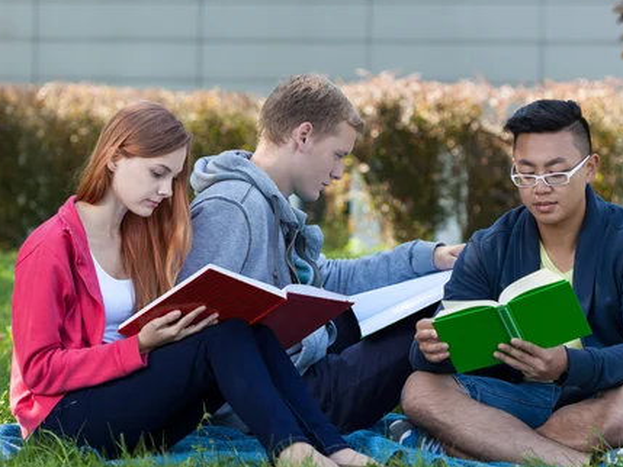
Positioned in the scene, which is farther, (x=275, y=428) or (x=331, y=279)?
(x=331, y=279)

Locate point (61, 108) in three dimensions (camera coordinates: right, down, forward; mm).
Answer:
(-2426, -1220, 24655)

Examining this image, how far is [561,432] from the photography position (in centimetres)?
828

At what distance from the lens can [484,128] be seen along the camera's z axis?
23.5m

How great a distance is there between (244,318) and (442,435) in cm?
101

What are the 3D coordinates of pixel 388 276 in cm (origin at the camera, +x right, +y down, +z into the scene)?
(31, 17, 1006)

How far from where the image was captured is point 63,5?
46.7 metres

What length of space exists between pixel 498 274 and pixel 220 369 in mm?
1582

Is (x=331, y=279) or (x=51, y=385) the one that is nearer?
(x=51, y=385)

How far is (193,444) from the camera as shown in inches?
327

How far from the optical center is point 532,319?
7.57 meters

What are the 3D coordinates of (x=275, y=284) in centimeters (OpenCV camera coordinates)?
(-13, 18, 880)

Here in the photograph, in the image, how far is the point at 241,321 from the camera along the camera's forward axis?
772 cm

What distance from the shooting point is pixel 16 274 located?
7.97m

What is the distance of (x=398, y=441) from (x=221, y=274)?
193 cm

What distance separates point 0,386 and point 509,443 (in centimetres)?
358

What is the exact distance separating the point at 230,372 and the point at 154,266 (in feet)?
2.80

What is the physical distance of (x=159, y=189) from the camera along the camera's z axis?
8.06 metres

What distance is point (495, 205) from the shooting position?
23.7 metres

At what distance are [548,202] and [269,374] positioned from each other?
49.3 inches
